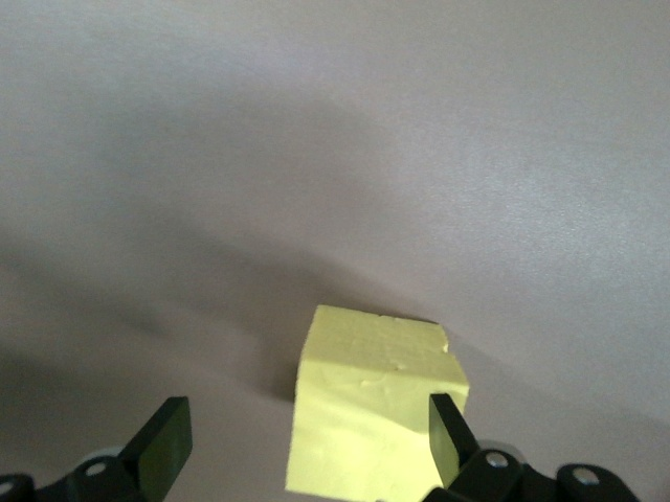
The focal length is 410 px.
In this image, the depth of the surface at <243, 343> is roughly 209 millimeters.
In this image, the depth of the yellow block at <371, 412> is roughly 144 millimeters.
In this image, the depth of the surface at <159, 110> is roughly 186 millimeters.
